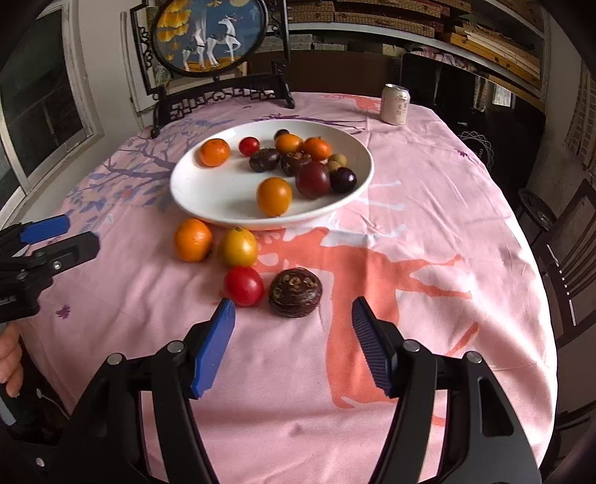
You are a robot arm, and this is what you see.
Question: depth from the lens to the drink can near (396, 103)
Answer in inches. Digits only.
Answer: 15

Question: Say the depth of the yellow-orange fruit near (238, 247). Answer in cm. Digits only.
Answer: 18

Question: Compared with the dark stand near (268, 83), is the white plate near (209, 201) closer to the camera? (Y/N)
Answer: Y

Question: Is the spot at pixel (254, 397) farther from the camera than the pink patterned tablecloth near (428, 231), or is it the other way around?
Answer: pink patterned tablecloth near (428, 231)

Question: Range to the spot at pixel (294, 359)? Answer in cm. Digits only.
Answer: 15

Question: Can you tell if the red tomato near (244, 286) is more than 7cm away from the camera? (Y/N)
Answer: Y

